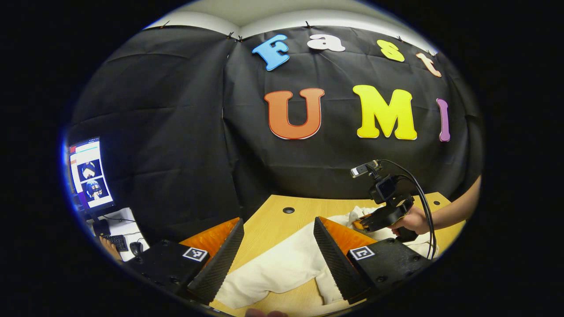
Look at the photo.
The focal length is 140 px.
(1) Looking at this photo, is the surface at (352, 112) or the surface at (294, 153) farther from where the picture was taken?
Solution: The surface at (294, 153)
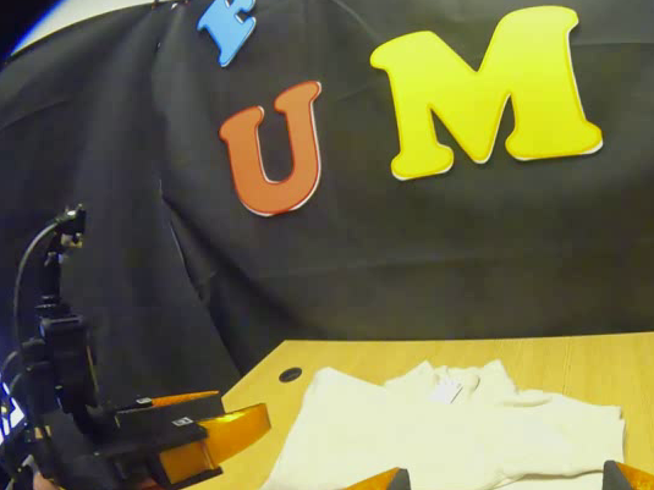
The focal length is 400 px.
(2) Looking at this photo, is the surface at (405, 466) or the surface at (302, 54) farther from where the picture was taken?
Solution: The surface at (302, 54)
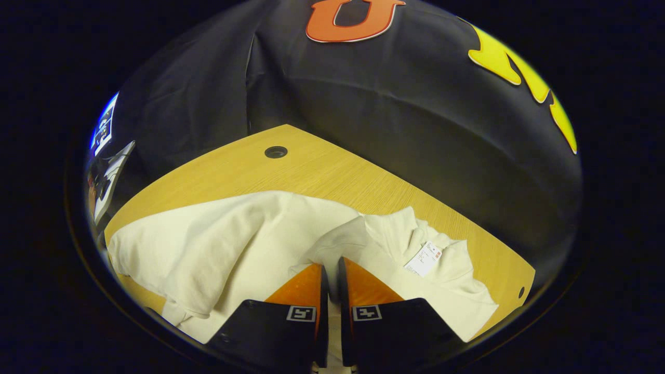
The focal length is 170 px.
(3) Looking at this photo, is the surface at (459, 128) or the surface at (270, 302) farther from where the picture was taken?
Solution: The surface at (459, 128)
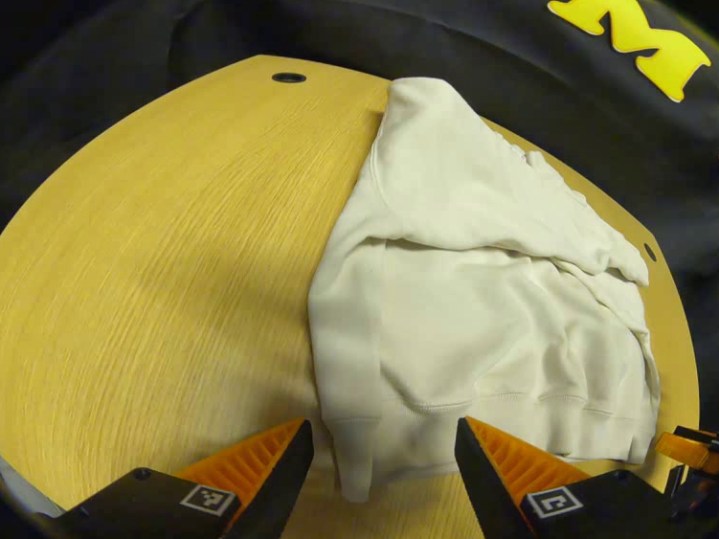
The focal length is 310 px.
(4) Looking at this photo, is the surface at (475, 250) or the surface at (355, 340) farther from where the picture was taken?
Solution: The surface at (475, 250)
